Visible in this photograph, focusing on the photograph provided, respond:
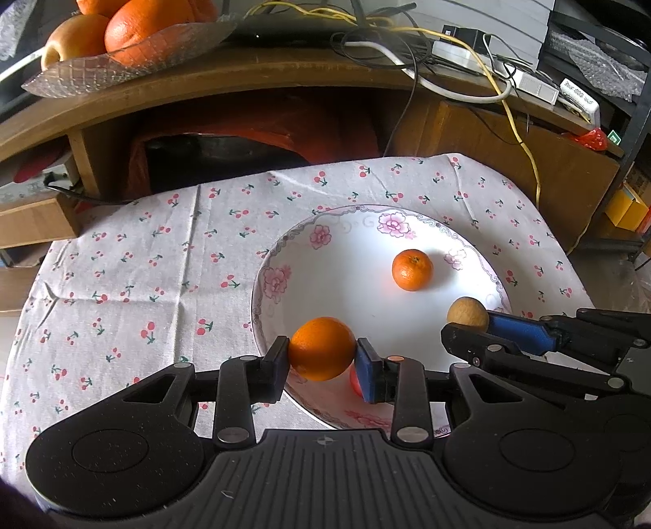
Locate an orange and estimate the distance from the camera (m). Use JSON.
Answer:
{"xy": [322, 348], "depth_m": 0.140}

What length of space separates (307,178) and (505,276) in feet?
0.731

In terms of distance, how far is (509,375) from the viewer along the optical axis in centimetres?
10.3

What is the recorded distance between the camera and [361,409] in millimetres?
164

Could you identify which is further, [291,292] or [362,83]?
[362,83]

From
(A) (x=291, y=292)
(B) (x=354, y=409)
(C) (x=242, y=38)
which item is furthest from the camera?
(C) (x=242, y=38)

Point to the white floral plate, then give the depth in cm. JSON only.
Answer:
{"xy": [281, 281], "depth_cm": 21.1}

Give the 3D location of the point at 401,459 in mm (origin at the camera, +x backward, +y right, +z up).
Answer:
(-51, 15, -36)

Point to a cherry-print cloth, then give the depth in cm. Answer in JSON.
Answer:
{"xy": [134, 261], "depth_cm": 23.8}

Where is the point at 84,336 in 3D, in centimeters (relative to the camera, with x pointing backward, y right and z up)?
(-18.6, -19.4, -5.0)

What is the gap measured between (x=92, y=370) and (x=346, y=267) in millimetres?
217

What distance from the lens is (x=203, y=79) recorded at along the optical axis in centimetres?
20.4

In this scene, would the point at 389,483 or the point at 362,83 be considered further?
the point at 362,83

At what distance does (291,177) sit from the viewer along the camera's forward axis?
1.016ft

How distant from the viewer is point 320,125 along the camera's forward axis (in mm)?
356

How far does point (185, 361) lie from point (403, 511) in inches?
7.43

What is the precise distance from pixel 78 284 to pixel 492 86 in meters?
0.505

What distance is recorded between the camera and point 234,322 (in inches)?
8.39

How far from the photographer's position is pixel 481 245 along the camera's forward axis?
277 mm

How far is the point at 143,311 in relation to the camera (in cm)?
20.8
